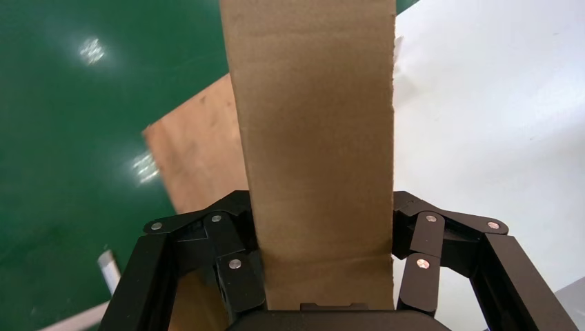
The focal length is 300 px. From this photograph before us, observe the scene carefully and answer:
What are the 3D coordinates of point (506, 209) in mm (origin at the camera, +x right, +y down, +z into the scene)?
(371, 71, 517)

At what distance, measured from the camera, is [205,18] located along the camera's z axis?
55.2cm

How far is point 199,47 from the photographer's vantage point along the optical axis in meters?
0.56

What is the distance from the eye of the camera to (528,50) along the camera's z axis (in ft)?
1.58

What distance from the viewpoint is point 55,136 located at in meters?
0.61

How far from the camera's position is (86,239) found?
61.5 centimetres

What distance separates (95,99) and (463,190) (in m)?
0.72

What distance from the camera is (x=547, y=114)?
0.49m

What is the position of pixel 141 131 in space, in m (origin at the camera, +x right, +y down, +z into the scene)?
(-0.295, -0.074, 0.583)

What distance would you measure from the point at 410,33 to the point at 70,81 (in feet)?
2.16

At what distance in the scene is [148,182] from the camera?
1.929 feet

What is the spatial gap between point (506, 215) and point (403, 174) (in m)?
0.19

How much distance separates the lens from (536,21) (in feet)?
1.56

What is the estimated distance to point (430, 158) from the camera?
52.0 cm

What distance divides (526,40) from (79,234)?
899 millimetres

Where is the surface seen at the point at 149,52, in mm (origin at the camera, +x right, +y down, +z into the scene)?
(-276, -225, 573)

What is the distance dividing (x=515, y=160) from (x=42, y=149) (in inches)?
35.57

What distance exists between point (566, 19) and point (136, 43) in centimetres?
74.0
